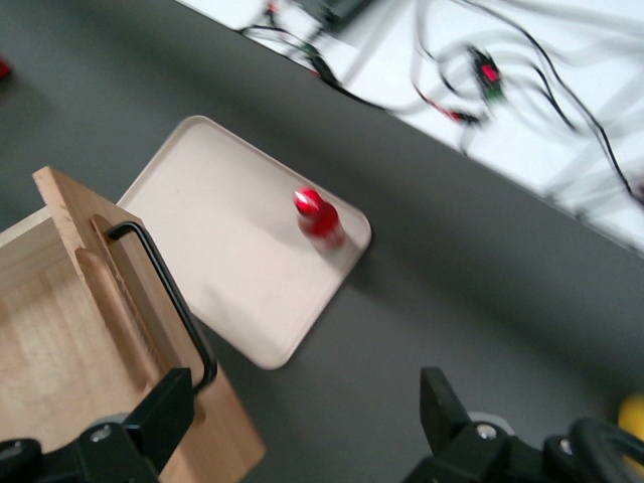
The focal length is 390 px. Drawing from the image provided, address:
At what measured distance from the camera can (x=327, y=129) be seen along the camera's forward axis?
0.636 m

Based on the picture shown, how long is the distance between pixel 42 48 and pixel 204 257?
0.547 metres

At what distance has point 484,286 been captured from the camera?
55.6 centimetres

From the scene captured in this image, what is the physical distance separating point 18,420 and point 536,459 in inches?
15.85

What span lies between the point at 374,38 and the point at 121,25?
484 millimetres

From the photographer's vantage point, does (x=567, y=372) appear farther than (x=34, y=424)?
Yes

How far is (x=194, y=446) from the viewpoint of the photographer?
0.721 feet

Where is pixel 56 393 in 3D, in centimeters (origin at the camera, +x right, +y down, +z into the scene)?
(-22.9, 12.9, 32.5)

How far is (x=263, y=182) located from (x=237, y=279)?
16.1 cm

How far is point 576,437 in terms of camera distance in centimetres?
9.0

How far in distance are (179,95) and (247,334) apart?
43.6cm

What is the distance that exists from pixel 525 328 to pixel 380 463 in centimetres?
27.3

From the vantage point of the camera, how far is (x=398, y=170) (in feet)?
1.992

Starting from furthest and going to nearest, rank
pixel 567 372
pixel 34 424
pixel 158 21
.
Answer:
1. pixel 158 21
2. pixel 567 372
3. pixel 34 424

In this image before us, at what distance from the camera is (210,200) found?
633 millimetres

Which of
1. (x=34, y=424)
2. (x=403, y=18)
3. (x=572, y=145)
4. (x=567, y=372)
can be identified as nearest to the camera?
(x=34, y=424)

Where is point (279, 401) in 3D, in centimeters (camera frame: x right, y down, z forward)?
(-6.8, 23.0, 55.6)

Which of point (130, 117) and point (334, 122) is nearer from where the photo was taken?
point (334, 122)

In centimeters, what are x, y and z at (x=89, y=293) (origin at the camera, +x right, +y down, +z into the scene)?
(-14.2, 3.1, 23.0)

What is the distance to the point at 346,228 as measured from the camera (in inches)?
23.49

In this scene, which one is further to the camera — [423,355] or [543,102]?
[543,102]

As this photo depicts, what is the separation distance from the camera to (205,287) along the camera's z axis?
60.3cm

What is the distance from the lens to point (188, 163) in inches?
25.67
